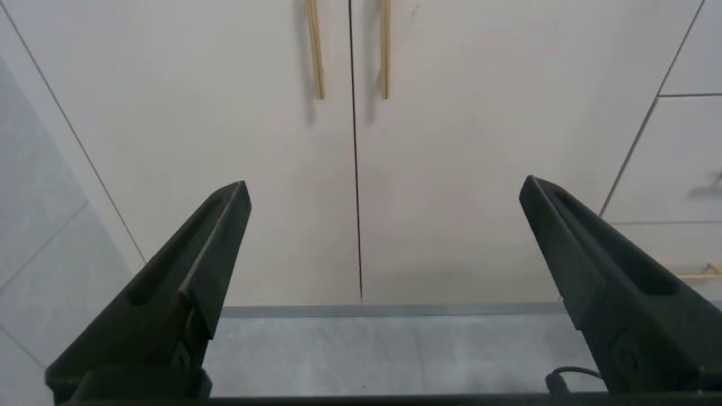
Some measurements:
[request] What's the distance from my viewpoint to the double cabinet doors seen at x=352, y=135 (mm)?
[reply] 525 mm.
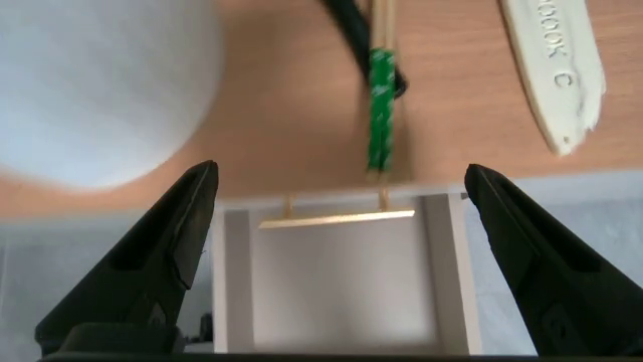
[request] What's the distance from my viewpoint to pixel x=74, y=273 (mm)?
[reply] 1019 mm.
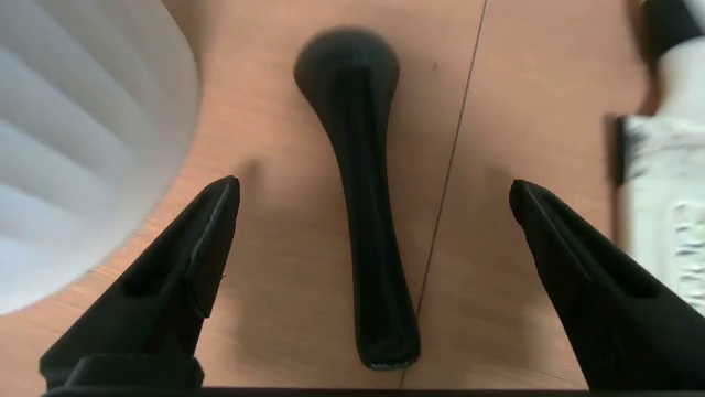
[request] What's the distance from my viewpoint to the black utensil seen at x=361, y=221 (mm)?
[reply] 146 mm.
